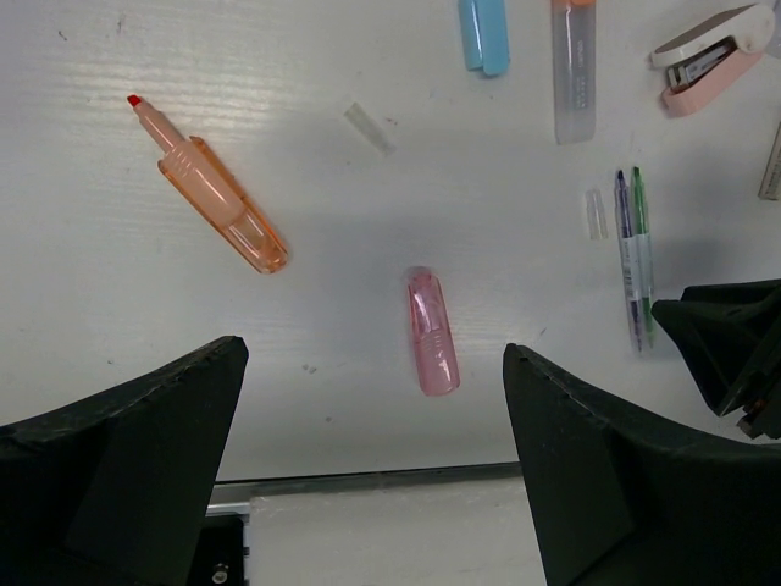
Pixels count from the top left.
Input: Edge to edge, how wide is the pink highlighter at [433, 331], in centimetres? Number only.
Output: 2.5
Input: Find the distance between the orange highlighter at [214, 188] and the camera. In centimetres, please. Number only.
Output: 25.4
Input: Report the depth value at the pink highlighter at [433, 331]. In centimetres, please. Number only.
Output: 31.0
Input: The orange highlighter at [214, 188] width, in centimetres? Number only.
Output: 2.7
